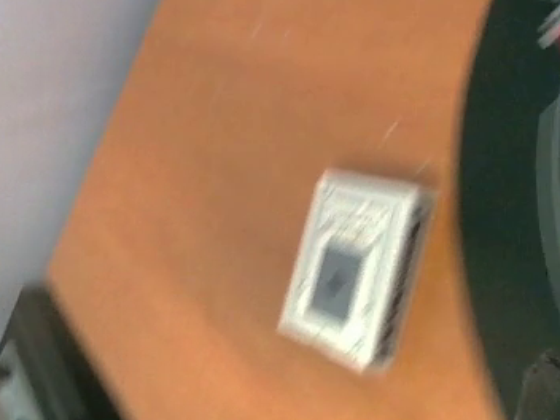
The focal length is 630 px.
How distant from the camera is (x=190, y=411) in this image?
1.394ft

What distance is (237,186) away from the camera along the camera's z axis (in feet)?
1.44

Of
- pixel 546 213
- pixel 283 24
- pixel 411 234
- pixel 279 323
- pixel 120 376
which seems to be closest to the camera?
pixel 546 213

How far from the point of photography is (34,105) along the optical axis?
0.61 metres

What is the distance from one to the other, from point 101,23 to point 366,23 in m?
0.34

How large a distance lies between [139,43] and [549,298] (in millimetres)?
506

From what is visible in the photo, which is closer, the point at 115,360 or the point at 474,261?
the point at 474,261

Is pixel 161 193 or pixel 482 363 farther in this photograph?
pixel 161 193

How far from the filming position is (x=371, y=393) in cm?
32.5

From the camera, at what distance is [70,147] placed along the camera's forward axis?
65.0cm

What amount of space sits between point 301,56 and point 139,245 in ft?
0.70

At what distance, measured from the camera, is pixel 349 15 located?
0.39 metres

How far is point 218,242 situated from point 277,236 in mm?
60

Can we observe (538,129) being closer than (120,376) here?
Yes

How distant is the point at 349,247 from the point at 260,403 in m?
0.12

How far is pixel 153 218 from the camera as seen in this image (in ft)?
1.68

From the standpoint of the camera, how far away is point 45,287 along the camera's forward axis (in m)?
0.65

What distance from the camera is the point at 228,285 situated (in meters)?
0.42

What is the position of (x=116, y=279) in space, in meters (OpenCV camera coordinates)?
(-0.141, 0.059, 0.534)

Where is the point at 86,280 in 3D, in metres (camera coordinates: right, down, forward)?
(-0.180, 0.066, 0.572)

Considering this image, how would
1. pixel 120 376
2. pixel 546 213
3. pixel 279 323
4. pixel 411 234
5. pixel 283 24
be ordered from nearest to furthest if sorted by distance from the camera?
pixel 546 213
pixel 411 234
pixel 279 323
pixel 283 24
pixel 120 376

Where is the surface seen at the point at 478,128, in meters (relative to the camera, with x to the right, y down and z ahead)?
(0.096, -0.040, 0.310)

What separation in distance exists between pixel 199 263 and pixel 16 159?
0.29 m
